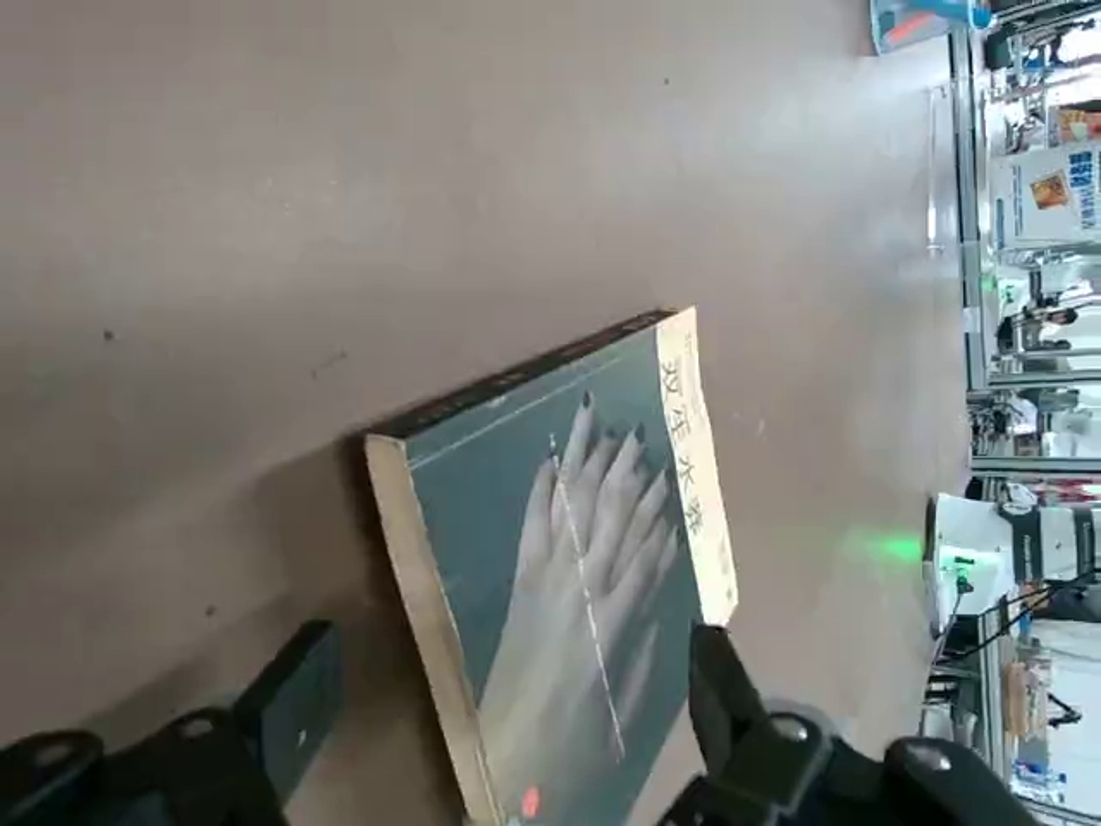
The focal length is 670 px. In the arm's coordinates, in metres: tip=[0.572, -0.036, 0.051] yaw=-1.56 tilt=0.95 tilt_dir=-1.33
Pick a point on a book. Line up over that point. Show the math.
Book: pixel (547, 494)
Where the gripper would land: (453, 625)
Gap right in the image ≈ 0.046 m
Gap up in the image ≈ 0.032 m
Image right, in the arm's axes = (cos(yaw), sin(yaw)) = (cos(-1.56), sin(-1.56)) = (0.011, -1.000)
Image up, in the arm's axes = (-sin(yaw), cos(yaw)) = (1.000, 0.011)
Move = gap right × image right + gap up × image up = 0.046 × (0.011, -1.000) + 0.032 × (1.000, 0.011) = (0.033, -0.046) m
New position = tip + move = (0.572, -0.036) + (0.033, -0.046) = (0.605, -0.082) m
Distance to move = √(0.033² + (-0.046)²) = 0.057 m
Lined up to begin with (within 0.02 m)? 0.057 ≥ 0.02, so no
